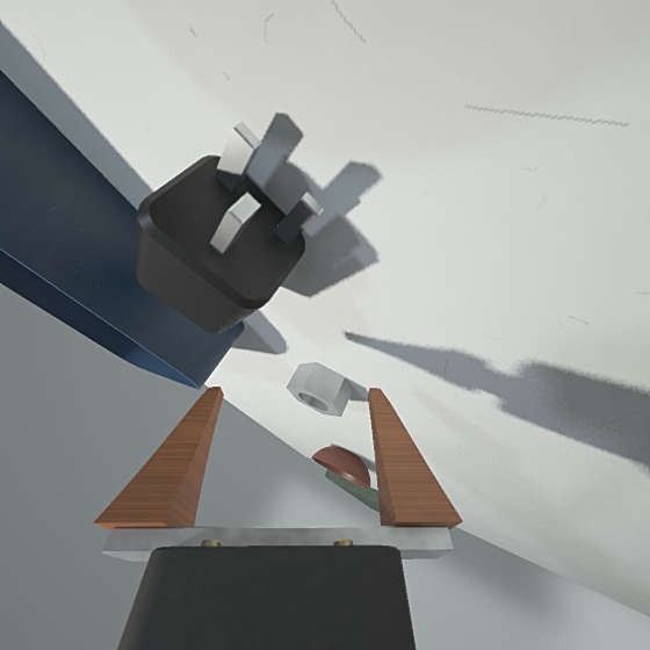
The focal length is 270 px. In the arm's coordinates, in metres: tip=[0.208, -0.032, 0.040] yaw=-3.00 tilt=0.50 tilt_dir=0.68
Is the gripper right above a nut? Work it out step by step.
Nut: pixel (320, 388)
Going straight down, the gripper lands at: (331, 325)
Gap right in the image ≈ 0.002 m
Gap up in the image ≈ -0.056 m
Image right, in the arm's axes = (cos(yaw), sin(yaw)) = (cos(-3.00), sin(-3.00)) = (-0.990, -0.141)
Image up, in the arm's axes = (-sin(yaw), cos(yaw)) = (0.141, -0.990)
Move = gap right × image right + gap up × image up = 0.002 × (-0.990, -0.141) + (-0.056) × (0.141, -0.990) = (-0.010, 0.055) m
Target = tip + move = (0.208, -0.032) + (-0.010, 0.055) = (0.198, 0.023) m
Length of the move = √((-0.010)² + 0.055²) = 0.056 m
Lined up (within 0.02 m)? 0.056 ≥ 0.02, so no
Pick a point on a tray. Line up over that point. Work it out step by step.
Tray: pixel (86, 251)
Going straight down, the gripper lands at: (331, 325)
Gap right in the image ≈ -0.106 m
Gap up in the image ≈ 0.031 m
Image right, in the arm's axes = (cos(yaw), sin(yaw)) = (cos(-3.00), sin(-3.00)) = (-0.990, -0.141)
Image up, in the arm's axes = (-sin(yaw), cos(yaw)) = (0.141, -0.990)
Move = gap right × image right + gap up × image up = -0.106 × (-0.990, -0.141) + 0.031 × (0.141, -0.990) = (0.109, -0.016) m
Target = tip + move = (0.208, -0.032) + (0.109, -0.016) = (0.317, -0.048) m
Length of the move = √(0.109² + (-0.016)²) = 0.110 m
Lined up before moving (within 0.02 m)? 0.110 ≥ 0.02, so no
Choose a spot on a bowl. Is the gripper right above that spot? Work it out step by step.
Bowl: pixel (345, 463)
Going straight down, the gripper lands at: (331, 325)
Gap right in the image ≈ 0.045 m
Gap up in the image ≈ -0.294 m
Image right, in the arm's axes = (cos(yaw), sin(yaw)) = (cos(-3.00), sin(-3.00)) = (-0.990, -0.141)
Image up, in the arm's axes = (-sin(yaw), cos(yaw)) = (0.141, -0.990)
Move = gap right × image right + gap up × image up = 0.045 × (-0.990, -0.141) + (-0.294) × (0.141, -0.990) = (-0.086, 0.285) m
Target = tip + move = (0.208, -0.032) + (-0.086, 0.285) = (0.122, 0.253) m
Length of the move = √((-0.086)² + 0.285²) = 0.298 m
Lined up (within 0.02 m)? 0.298 ≥ 0.02, so no
